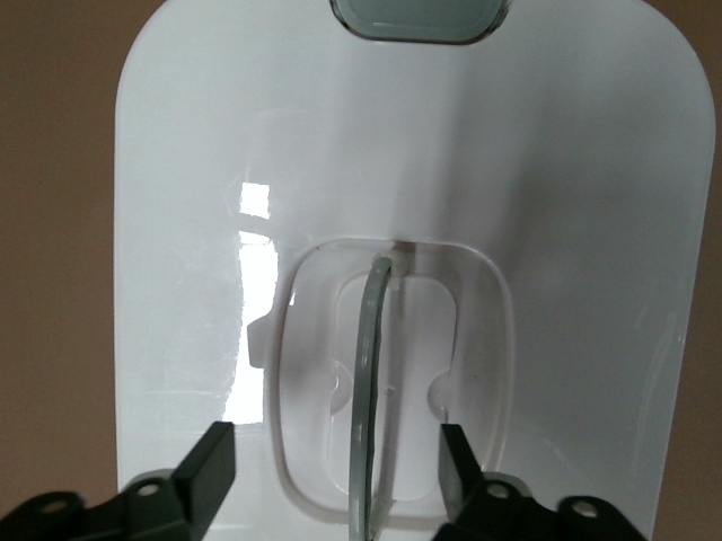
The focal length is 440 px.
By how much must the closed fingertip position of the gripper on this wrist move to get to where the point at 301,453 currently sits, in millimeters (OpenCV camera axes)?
(-17, 15, 24)

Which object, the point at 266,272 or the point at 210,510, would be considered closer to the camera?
the point at 210,510

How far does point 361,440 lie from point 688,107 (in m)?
0.179

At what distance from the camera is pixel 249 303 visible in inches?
7.11

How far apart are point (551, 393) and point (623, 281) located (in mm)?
54

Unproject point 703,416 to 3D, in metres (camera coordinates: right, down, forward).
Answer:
(0.141, 0.059, 0.180)

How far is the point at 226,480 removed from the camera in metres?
0.147

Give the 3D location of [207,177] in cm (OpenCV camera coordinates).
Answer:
(-6.3, -3.9, 17.4)

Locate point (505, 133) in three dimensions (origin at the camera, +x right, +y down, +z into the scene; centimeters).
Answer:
(5.4, -5.4, 16.7)

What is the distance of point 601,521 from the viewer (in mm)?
96

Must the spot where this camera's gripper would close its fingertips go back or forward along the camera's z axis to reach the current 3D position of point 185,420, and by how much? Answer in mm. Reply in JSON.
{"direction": "forward", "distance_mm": 25}

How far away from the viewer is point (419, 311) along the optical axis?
177mm

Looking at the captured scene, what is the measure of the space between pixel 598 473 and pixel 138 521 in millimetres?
177

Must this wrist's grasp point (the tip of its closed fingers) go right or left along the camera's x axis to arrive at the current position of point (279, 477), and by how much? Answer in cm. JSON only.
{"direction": "left", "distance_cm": 2.7}

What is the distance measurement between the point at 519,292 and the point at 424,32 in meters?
0.107

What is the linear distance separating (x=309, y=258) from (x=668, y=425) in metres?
0.164

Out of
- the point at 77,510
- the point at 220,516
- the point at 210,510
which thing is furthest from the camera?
the point at 220,516

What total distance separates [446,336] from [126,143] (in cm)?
15.0

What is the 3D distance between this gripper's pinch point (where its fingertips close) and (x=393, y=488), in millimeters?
45

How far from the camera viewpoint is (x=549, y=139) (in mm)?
166

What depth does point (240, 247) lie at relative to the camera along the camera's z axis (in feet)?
0.581

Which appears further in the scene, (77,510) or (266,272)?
(266,272)

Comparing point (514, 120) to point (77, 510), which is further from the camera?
point (514, 120)

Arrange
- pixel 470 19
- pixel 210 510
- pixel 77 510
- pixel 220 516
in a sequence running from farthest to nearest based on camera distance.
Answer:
pixel 220 516
pixel 470 19
pixel 210 510
pixel 77 510

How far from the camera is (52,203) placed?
0.178m

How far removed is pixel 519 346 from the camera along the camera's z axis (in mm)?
178

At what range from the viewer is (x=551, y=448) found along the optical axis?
184mm
